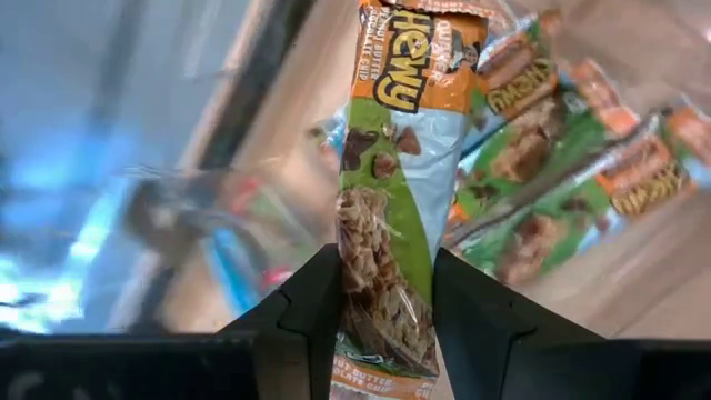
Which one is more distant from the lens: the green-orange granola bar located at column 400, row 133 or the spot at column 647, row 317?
spot at column 647, row 317
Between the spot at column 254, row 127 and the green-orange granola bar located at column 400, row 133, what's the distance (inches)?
8.2
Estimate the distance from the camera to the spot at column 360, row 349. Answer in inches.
3.8
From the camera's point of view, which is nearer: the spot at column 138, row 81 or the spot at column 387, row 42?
spot at column 387, row 42
